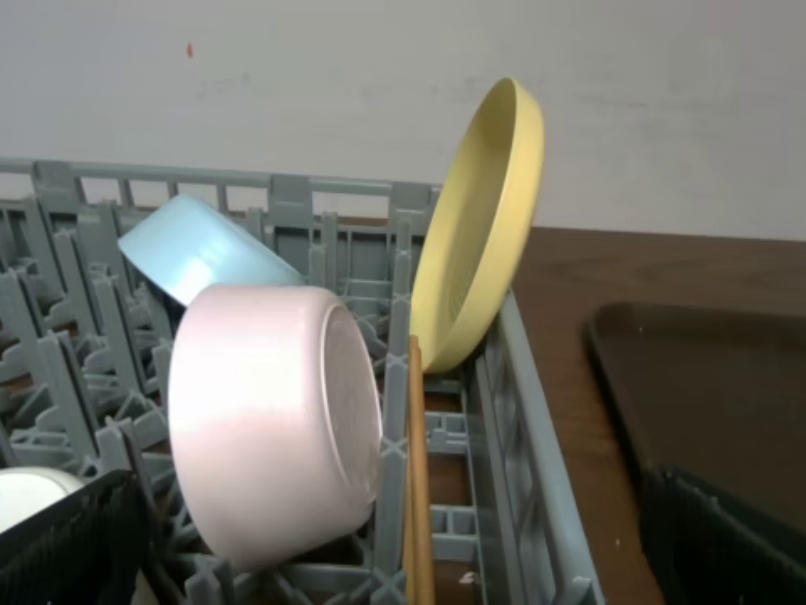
Input: How far does the TCP still need to travel forward to reach the level of the light blue bowl at column 192, row 251, in centimeters? Roughly is fine. Number only.
Output: 21
Input: Side offset from my fingertips to the white bowl at column 274, row 410, in centimeters? Roughly is fine.
Output: left 4
Input: Along the approach direction, how far must the gripper still advance to reach the white bowl at column 274, row 410, in centimeters? Roughly is fine. Number only.
Output: 7
Input: For the next grasp on the light blue bowl at column 192, row 251, shift left or shift right?
Output: left
